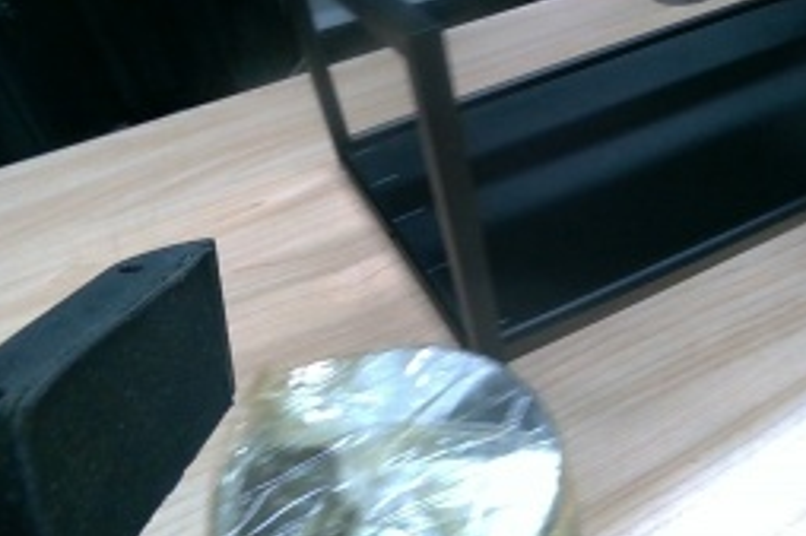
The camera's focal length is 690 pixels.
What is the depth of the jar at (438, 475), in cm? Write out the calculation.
Physical size ≈ 5.0 cm
Endpoints: (220, 475), (566, 475)
Apparent size = 566 − 220 = 346 px
Depth = focal length × physical size ÷ apparent size = 690 × 5.0 ÷ 346 = 10.0 cm
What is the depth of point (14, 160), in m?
1.249
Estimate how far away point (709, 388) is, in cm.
21.9
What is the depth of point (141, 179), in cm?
38.8
